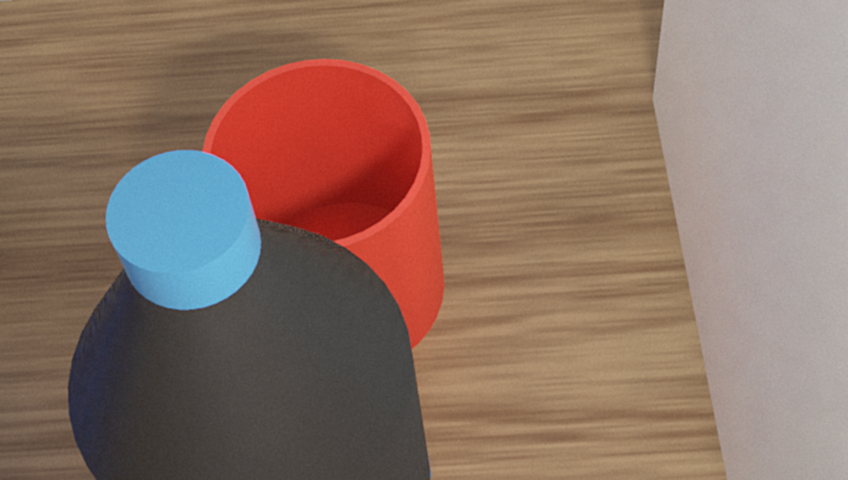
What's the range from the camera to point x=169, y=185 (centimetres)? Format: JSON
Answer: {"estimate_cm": 31.7}
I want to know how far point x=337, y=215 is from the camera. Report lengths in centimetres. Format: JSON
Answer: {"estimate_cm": 67.2}
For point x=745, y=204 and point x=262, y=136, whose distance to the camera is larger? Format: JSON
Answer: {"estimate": "point x=262, y=136"}
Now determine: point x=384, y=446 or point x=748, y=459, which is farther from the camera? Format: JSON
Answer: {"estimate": "point x=748, y=459"}
